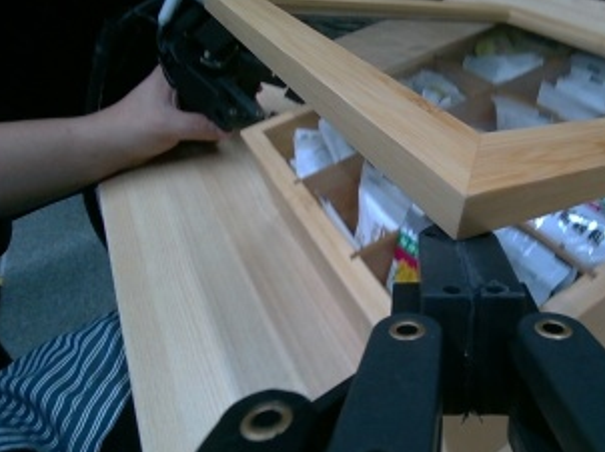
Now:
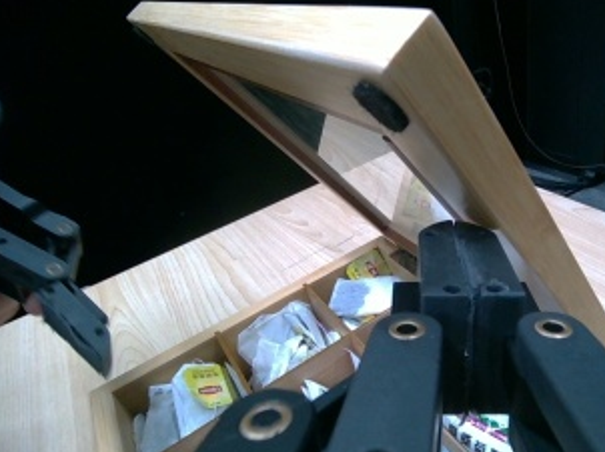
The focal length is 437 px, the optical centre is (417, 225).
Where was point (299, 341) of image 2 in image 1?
[440, 95]
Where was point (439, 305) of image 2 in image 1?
on the gripper
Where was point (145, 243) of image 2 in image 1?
hidden
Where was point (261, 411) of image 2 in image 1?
on the gripper
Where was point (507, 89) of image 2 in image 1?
out of view
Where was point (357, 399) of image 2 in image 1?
on the gripper
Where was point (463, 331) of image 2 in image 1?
on the gripper
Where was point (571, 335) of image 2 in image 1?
on the gripper
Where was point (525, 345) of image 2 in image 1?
on the gripper
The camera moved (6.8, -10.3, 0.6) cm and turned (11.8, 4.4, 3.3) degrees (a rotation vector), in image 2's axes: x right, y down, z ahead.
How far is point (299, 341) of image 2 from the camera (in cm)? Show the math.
In image 1: (440, 95)
Lens distortion: small
With the camera's turn undone = (440, 95) rotated by (-11.8, -4.4, -3.3) degrees = (401, 188)
Disparity in y = 188 - 341 = -153 px
Pixels from centre = 188 - 225 = -37 px
Depth = (focal length * move down - pixels from centre * move ahead) / disparity = (437 * (-10.3) - (-37) * 0.6) / (-153) = (-4501.1 - (-22.2)) / (-153) = -4478.9 / (-153) = 29.3 cm
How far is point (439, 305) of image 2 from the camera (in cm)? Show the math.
In image 1: it moves with the camera, so can't triangulate
Depth ≈ 7.8 cm
